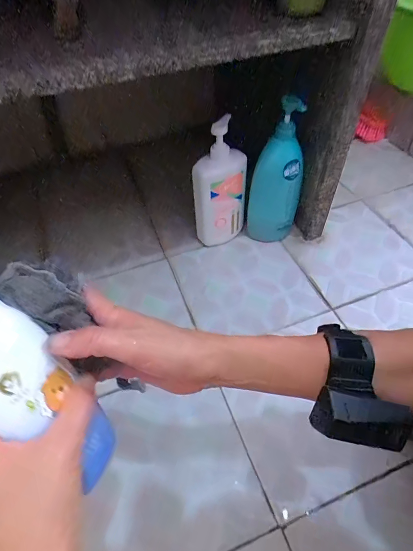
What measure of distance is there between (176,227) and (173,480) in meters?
0.452

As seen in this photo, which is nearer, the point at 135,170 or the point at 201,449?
the point at 201,449

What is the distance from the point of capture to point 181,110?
505mm

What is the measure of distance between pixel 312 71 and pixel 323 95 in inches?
4.11

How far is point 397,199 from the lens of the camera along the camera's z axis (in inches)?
29.86

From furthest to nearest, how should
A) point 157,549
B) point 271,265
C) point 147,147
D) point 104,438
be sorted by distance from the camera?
point 271,265, point 147,147, point 157,549, point 104,438

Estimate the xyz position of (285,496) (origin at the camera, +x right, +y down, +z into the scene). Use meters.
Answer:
(0.106, 0.293, 0.439)

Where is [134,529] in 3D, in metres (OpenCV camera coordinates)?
(-0.091, 0.323, 0.420)

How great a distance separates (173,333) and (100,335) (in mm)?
53

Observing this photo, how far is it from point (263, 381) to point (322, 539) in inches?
11.43

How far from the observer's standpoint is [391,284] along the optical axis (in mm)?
629

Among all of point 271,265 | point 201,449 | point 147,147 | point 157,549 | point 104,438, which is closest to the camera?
point 104,438

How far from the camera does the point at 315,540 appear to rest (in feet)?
1.330

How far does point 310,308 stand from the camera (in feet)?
2.009

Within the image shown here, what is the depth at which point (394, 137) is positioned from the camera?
0.773 metres

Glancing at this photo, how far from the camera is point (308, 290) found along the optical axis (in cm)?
63.8

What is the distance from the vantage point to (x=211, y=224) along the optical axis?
68.4 cm

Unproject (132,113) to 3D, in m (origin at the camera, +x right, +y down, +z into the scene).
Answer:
(-0.119, -0.259, 0.529)

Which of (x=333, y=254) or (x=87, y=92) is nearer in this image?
(x=87, y=92)

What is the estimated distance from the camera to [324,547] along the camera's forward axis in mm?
399

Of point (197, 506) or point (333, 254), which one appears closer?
point (197, 506)

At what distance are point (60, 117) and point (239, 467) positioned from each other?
0.615 metres

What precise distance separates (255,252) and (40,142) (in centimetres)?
45.1
